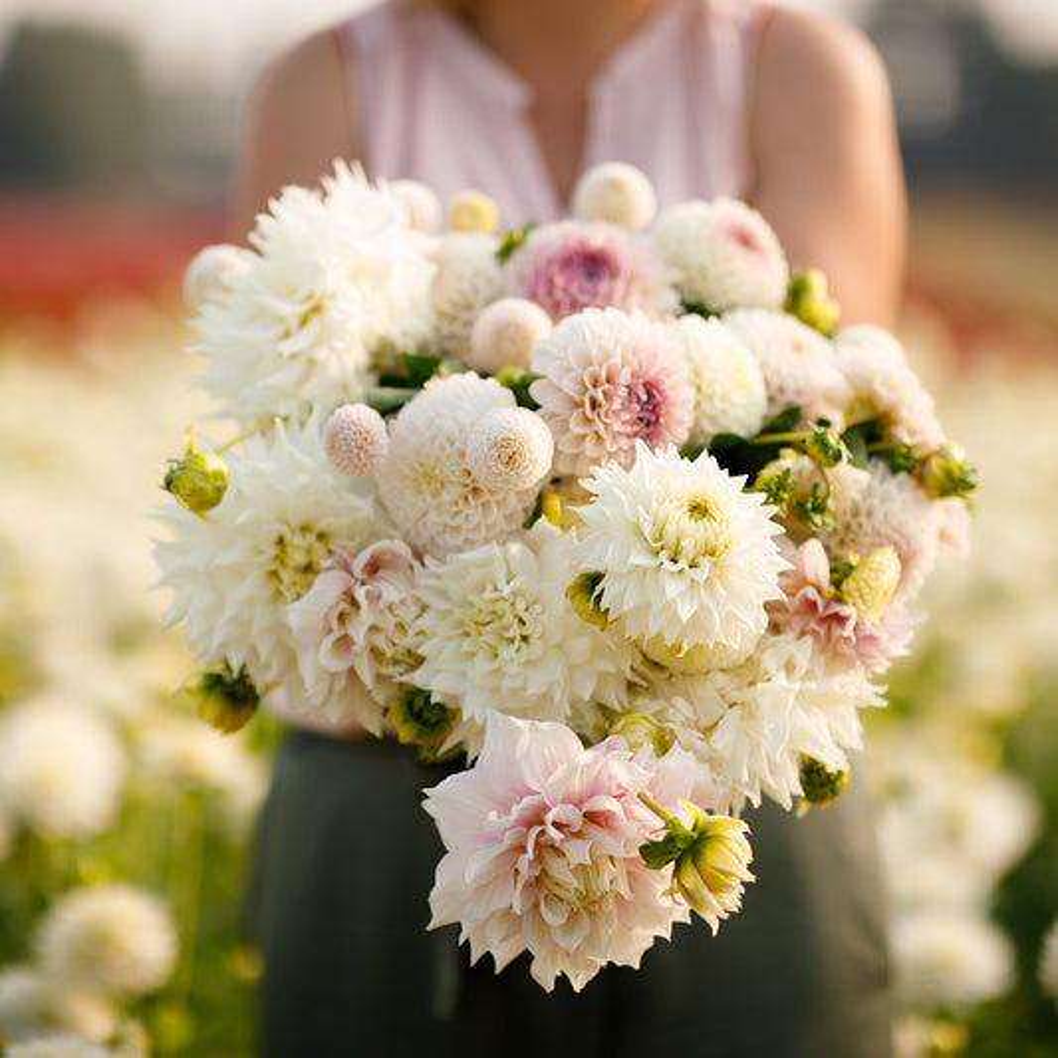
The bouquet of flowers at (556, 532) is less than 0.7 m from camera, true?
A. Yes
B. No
B.
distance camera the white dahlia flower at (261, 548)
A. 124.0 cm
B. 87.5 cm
B.
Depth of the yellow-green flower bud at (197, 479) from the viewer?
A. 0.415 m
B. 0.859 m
B.
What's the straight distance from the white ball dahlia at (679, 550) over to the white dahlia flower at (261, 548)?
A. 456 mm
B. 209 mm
B.
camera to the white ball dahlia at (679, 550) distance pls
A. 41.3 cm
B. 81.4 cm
B.
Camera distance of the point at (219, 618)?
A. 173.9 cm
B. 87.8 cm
B.
